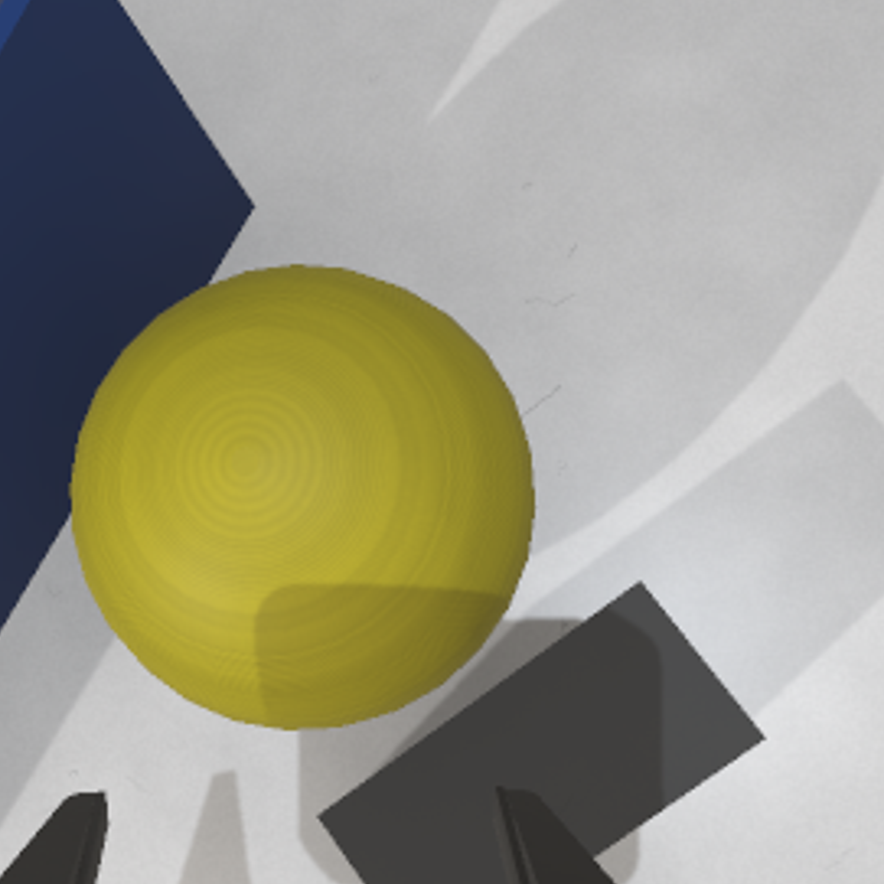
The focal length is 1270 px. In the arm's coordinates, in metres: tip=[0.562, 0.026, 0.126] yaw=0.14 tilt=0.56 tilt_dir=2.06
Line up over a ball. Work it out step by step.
Ball: pixel (301, 497)
Going straight down, the gripper lands at: (386, 765)
Offset right in the image: about -0.004 m
Offset up in the image: about 0.034 m
Image right, in the arm's axes = (cos(yaw), sin(yaw)) = (cos(0.14), sin(0.14)) = (0.990, 0.140)
Image up, in the arm's axes = (-sin(yaw), cos(yaw)) = (-0.140, 0.990)
Move = offset right * image right + offset up * image up = -0.004 * (0.990, 0.140) + 0.034 * (-0.140, 0.990) = (-0.009, 0.033) m
Goal = tip + move = (0.562, 0.026) + (-0.009, 0.033) = (0.553, 0.059) m
Distance to move = sqrt((-0.009)^2 + 0.033^2) = 0.034 m
Lined up to begin with (within 0.02 m)? 0.034 >= 0.02, so no
